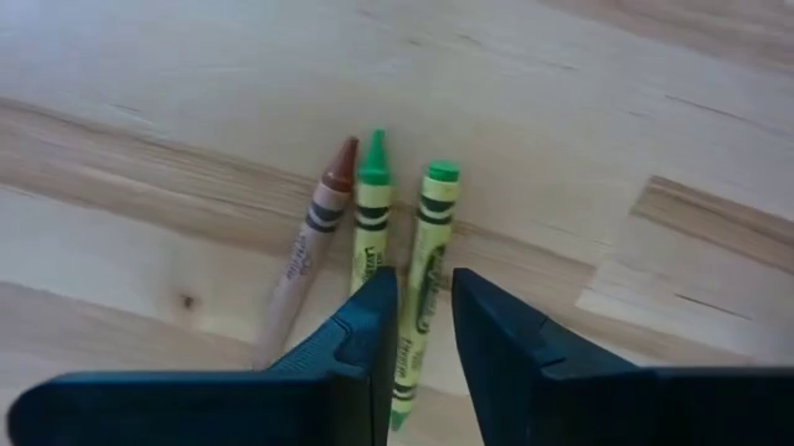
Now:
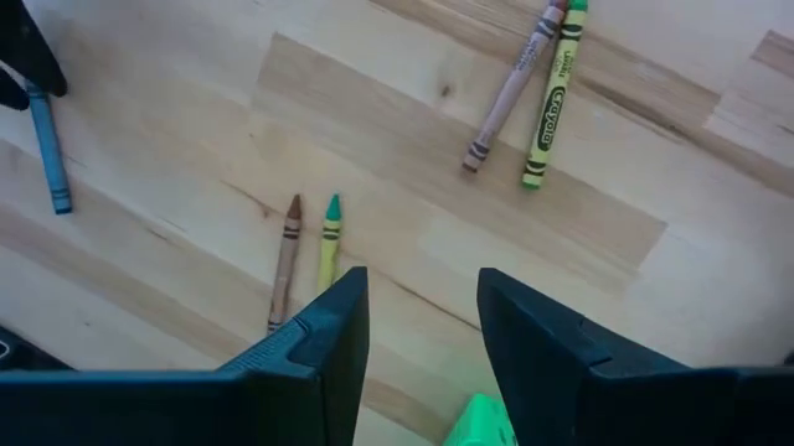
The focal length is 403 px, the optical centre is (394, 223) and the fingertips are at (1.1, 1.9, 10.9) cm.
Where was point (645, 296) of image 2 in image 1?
out of view
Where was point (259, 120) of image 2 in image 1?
out of view
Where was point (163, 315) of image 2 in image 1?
out of view
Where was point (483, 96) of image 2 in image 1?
[246, 304]
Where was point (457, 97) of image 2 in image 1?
[208, 307]
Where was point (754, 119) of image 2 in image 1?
[642, 289]
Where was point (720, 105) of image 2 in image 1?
[596, 278]
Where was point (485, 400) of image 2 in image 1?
out of view
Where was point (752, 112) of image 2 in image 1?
[638, 281]
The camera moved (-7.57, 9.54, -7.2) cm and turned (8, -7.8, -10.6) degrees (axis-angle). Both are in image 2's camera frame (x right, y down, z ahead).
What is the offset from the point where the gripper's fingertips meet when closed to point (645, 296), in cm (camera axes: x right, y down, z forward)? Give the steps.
Match in image 1: out of view, so can't triangulate
Estimated depth: about 20.3 cm
Right of the camera: about 12.8 cm
Down from the camera: about 3.8 cm
From the fingertips = (right, down, depth) - fingertips = (12.8, 3.8, 20.3) - (1.1, 1.9, 10.9) = (11.7, 1.9, 9.4) cm
If I closed now, would that point be between the fingertips? no
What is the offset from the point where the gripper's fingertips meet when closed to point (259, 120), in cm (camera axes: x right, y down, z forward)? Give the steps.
Match in image 1: out of view, so can't triangulate
Estimated depth: about 21.9 cm
Right of the camera = (x - centre x) * depth / focal length = (259 - 394) * 21.9 / 403 = -7.3 cm
Down from the camera = (y - centre y) * depth / focal length = (120 - 223) * 21.9 / 403 = -5.6 cm
From the fingertips = (right, down, depth) - fingertips = (-7.3, -5.6, 21.9) - (1.1, 1.9, 10.9) = (-8.4, -7.5, 11.0) cm
If I closed now, would that point be between the fingertips? no
